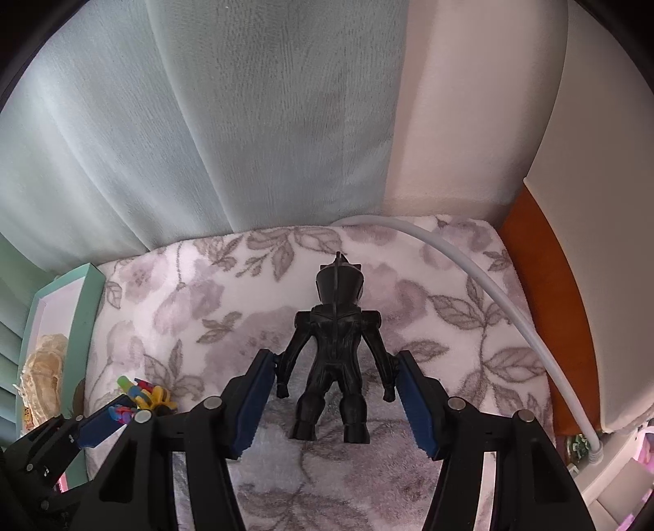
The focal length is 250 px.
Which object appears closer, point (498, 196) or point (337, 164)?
point (337, 164)

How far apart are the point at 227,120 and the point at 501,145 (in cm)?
19.7

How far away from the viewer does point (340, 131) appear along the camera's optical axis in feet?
0.42

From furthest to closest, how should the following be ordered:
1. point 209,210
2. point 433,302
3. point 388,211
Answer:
point 388,211
point 209,210
point 433,302

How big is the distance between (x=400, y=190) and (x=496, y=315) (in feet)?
0.41

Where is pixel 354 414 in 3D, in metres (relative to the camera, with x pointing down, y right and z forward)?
(0.057, 0.010, 0.101)

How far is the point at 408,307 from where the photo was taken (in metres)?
0.16

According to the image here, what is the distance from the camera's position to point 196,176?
5.79 inches

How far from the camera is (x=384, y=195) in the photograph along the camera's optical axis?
190 millimetres

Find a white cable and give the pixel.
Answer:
[496,290]

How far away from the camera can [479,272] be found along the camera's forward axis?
11.3cm

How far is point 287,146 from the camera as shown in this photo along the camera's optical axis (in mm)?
133

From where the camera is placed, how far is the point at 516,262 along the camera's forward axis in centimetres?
17.0

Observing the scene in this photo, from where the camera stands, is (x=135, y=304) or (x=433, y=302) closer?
(x=433, y=302)

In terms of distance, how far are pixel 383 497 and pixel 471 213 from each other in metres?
0.23

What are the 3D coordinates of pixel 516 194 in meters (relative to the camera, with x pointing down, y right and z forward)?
(-0.087, 0.172, 0.174)

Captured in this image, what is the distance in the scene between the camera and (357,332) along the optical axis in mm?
119

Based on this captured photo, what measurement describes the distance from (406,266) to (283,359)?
0.353 ft
